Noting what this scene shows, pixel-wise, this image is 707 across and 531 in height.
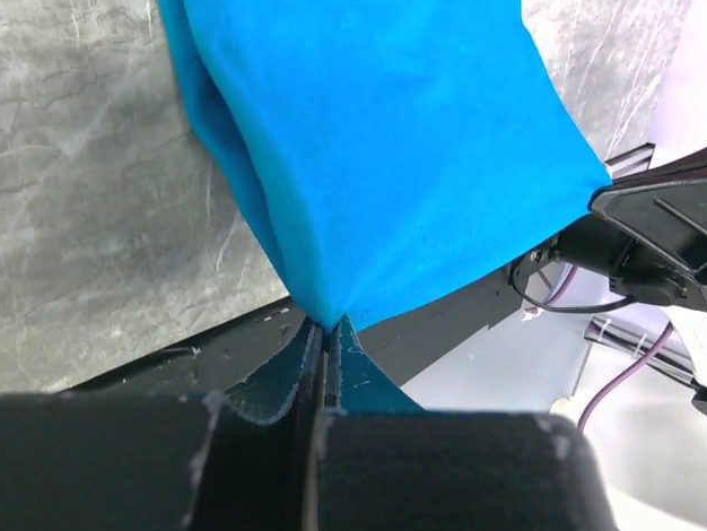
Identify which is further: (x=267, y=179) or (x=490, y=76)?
(x=490, y=76)

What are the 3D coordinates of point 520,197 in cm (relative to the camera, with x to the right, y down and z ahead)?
(8.2, -3.4, 22.0)

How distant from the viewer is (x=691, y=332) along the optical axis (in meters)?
0.422

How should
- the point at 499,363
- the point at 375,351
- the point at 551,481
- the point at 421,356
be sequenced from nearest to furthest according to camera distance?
the point at 551,481, the point at 375,351, the point at 421,356, the point at 499,363

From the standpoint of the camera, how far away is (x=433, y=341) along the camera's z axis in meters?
0.370

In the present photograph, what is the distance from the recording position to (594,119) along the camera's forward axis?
1.473ft

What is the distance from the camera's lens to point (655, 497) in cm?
75.7

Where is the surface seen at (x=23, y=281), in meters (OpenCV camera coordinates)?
(-0.115, 0.006, 0.151)

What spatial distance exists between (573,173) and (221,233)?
7.34 inches

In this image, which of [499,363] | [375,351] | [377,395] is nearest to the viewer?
[377,395]

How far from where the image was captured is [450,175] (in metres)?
0.203

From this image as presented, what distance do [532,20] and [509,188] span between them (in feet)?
0.552

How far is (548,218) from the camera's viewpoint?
231 mm

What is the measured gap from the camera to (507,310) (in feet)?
1.499

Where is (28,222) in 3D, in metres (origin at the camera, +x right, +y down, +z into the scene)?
(-0.109, -0.015, 0.146)

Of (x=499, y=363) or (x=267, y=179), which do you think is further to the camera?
(x=499, y=363)

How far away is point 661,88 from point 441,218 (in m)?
0.557

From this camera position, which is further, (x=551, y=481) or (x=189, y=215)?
(x=189, y=215)

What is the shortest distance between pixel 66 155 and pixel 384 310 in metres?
0.124

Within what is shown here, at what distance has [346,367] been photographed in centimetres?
9.5

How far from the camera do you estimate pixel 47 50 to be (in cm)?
13.4

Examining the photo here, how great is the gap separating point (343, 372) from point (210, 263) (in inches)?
5.03

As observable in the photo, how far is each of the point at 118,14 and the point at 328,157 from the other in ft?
0.278
